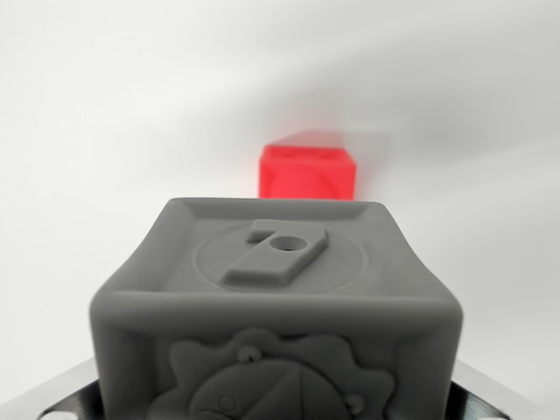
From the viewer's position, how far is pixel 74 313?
329mm

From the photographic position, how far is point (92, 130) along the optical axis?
28.9 centimetres

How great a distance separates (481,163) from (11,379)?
0.383m

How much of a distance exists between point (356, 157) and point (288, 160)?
61mm

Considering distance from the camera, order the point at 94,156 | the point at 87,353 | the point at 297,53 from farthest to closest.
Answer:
the point at 87,353 > the point at 94,156 > the point at 297,53

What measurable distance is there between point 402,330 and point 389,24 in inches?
9.47

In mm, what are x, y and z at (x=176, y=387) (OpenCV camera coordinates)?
(-18, 29, 73)

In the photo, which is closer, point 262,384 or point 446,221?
point 262,384

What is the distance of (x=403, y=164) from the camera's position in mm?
292

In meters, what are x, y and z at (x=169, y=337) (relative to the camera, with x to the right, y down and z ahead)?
(-0.018, 0.020, 0.069)

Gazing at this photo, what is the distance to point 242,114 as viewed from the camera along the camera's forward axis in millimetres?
284

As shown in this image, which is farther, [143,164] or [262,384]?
[143,164]

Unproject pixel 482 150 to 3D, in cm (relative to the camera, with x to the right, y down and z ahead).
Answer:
(12.7, -4.0, 28.9)

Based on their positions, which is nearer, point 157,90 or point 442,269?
point 157,90

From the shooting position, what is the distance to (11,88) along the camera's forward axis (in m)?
0.281

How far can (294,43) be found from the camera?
10.68 inches

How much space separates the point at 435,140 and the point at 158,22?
18.7cm

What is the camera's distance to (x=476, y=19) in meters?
0.266

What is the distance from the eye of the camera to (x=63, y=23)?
0.885 ft

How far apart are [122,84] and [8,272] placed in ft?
0.530

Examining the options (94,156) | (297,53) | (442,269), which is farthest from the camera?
(442,269)

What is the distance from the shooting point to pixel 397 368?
0.073 meters

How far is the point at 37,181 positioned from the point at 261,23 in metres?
0.181
